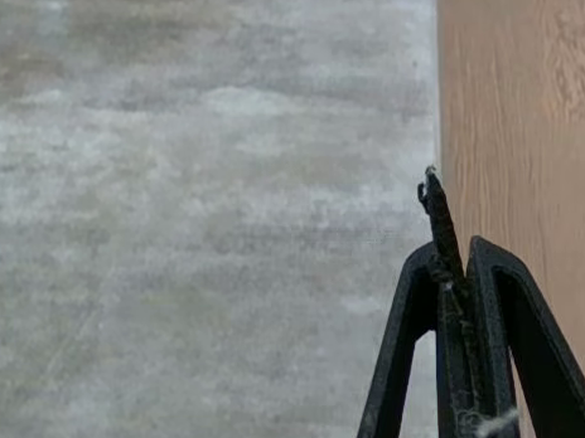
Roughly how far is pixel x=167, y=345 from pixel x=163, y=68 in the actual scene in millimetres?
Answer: 603 mm
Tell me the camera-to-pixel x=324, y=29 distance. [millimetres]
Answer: 1530 mm
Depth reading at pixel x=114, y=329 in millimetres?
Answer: 1028 mm
